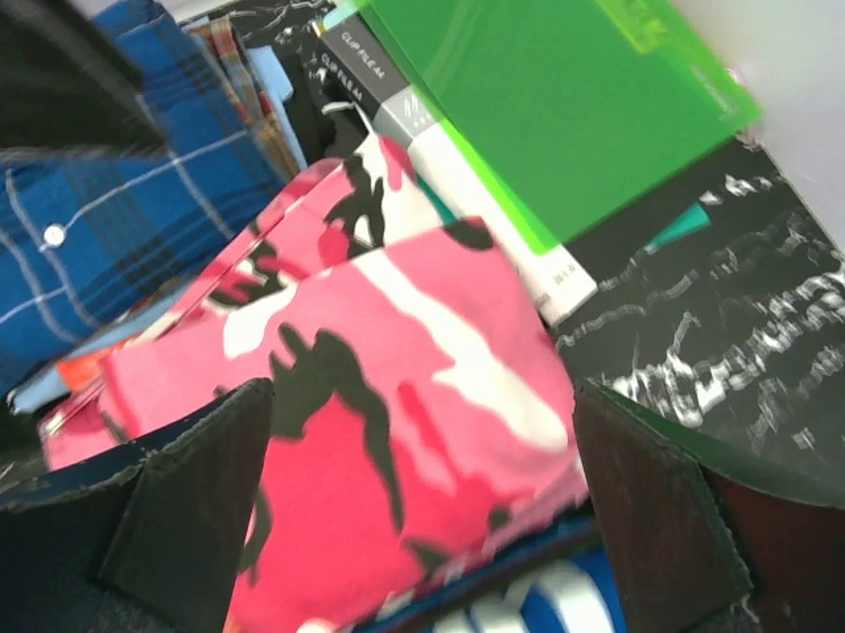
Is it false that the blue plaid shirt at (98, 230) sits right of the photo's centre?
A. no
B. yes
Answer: B
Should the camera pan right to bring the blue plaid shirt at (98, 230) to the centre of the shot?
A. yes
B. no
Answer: B
